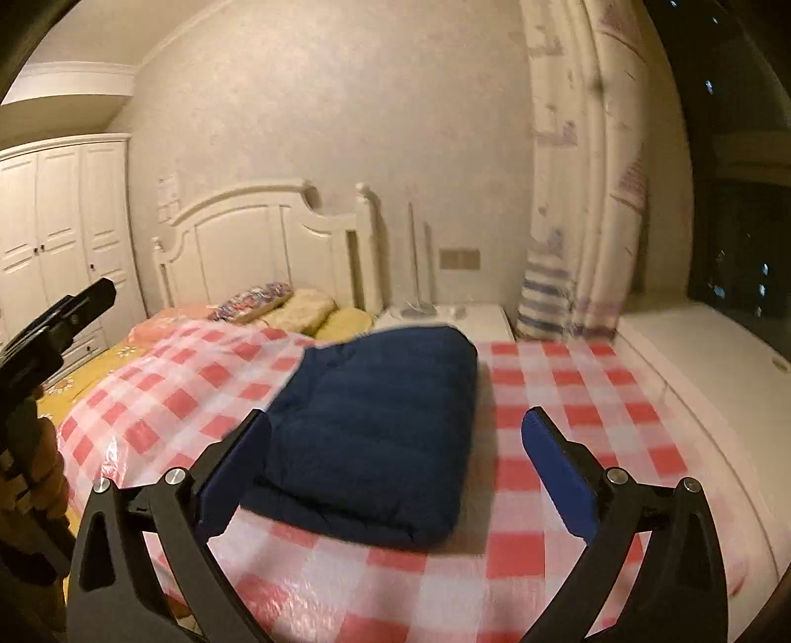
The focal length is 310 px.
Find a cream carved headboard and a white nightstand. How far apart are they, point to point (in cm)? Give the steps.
Cream carved headboard: at (248, 235), depth ≈ 136.9 cm
White nightstand: at (484, 322), depth ≈ 111.8 cm
Difference across the image ≈ 117.1 cm
Depth difference = 136.9 - 111.8 = 25.1 cm
Straight-line distance = √(difference across the image² + depth difference²) = √(117.1² + 25.1²) = 119.8 cm
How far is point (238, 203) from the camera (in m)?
1.30
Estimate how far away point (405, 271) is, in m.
1.33
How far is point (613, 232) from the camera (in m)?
0.47
